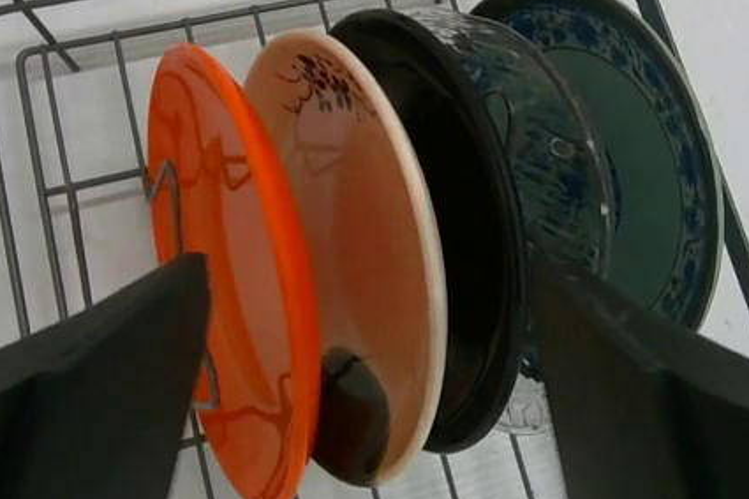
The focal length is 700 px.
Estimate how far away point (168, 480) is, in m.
0.123
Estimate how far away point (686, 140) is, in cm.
20.5
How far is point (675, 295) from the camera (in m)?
0.215
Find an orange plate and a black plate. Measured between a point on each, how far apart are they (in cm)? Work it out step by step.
Orange plate: pixel (203, 126), depth ≈ 20.1 cm
Black plate: pixel (457, 143), depth ≈ 18.8 cm
Difference in the image plane ≈ 7.2 cm
Depth difference = 20.1 − 18.8 = 1.3 cm
Distance = √(difference in the image plane² + depth difference²) = √(7.2² + 1.3²) = 7.3 cm
